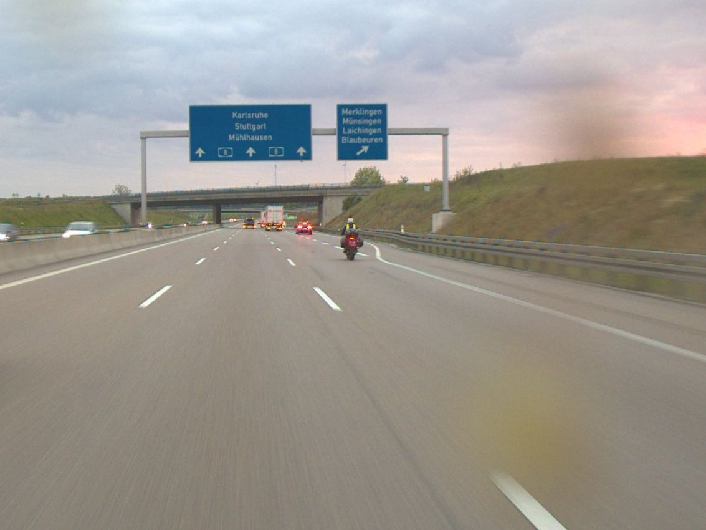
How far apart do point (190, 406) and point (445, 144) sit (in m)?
68.5

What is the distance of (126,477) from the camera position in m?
6.01

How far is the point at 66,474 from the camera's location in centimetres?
602

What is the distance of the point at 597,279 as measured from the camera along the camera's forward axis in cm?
2727

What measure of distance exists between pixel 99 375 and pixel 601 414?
470 centimetres

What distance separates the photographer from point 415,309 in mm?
18176

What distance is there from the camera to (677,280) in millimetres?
24600

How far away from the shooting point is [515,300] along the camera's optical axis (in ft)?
67.6

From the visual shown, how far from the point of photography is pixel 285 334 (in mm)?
13756

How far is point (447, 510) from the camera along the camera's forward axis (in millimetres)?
5513

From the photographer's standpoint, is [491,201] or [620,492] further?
[491,201]

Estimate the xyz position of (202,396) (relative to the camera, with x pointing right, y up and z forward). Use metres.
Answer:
(-1.32, -1.09, 8.76)

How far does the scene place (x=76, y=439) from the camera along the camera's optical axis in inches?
275

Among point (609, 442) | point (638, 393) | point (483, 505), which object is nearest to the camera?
point (483, 505)

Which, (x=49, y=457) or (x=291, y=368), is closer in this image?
(x=49, y=457)

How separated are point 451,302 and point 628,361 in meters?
8.14

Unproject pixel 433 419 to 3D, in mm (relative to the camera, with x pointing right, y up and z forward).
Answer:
(620, -1146, 8012)

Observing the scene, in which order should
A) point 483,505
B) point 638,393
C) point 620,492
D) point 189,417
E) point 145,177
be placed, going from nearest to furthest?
point 483,505
point 620,492
point 189,417
point 638,393
point 145,177

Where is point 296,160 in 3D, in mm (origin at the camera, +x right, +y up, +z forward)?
(-4160, 7394, 74322)

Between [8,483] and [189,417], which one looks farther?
[189,417]

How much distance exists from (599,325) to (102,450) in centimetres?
1069

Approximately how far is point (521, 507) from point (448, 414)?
2.65 m

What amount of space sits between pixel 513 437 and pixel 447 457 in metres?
0.88
